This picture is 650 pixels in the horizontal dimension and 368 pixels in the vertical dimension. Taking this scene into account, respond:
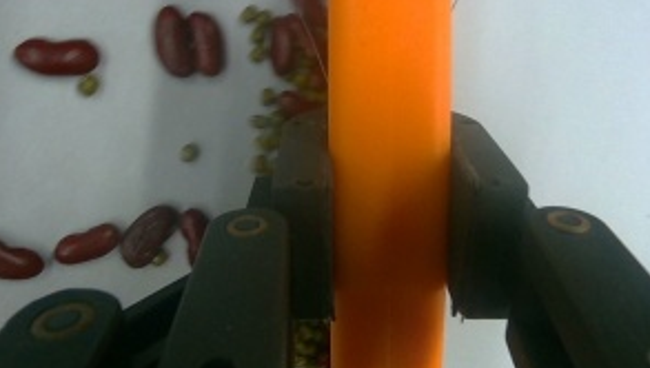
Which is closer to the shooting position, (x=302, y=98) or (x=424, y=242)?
(x=424, y=242)

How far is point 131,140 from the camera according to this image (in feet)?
0.407

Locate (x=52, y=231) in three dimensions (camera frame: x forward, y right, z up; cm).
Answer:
(11.8, -6.5, -1.1)

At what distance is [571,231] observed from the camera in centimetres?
6.4

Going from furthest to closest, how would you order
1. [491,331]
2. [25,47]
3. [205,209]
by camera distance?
[491,331], [205,209], [25,47]

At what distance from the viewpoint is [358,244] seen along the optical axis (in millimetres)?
76

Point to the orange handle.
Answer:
[389, 114]

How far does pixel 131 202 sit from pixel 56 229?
0.018 meters

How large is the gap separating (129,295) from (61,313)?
7.4 cm

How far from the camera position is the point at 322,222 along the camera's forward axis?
0.068 m

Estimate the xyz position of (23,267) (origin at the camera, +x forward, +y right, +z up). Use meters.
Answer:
(0.115, -0.070, -0.019)

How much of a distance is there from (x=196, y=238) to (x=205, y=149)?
24 mm

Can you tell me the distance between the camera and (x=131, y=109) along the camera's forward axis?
0.404 feet

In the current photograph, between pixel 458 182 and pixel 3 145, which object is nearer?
pixel 458 182

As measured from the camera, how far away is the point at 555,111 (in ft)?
0.645

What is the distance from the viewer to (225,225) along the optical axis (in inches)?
2.68

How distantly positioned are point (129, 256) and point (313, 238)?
75 millimetres

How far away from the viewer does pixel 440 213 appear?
7.6cm
